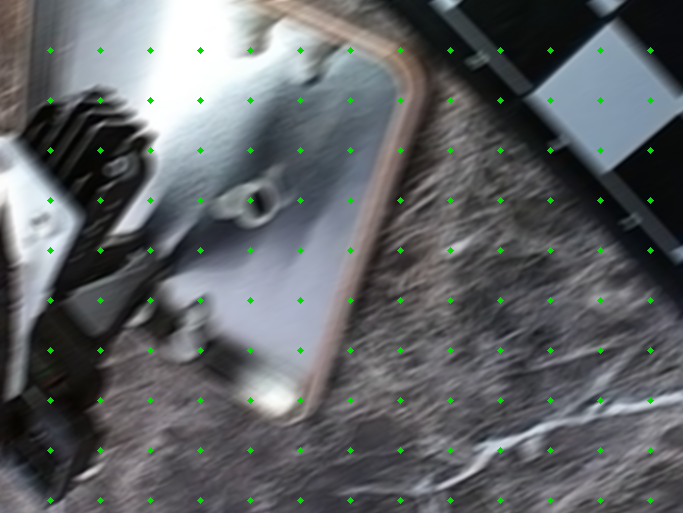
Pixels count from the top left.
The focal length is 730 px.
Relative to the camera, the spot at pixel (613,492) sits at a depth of 27.2 cm.
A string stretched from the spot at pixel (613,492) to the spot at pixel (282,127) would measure 19.1 cm.
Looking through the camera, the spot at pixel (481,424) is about 28.2 cm away.
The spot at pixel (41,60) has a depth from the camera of 29.0 cm.
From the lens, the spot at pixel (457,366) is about 27.3 cm away.
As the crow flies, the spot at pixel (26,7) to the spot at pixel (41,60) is 2.4 cm.
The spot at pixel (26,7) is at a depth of 27.5 cm.
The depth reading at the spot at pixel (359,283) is 26.7 cm.
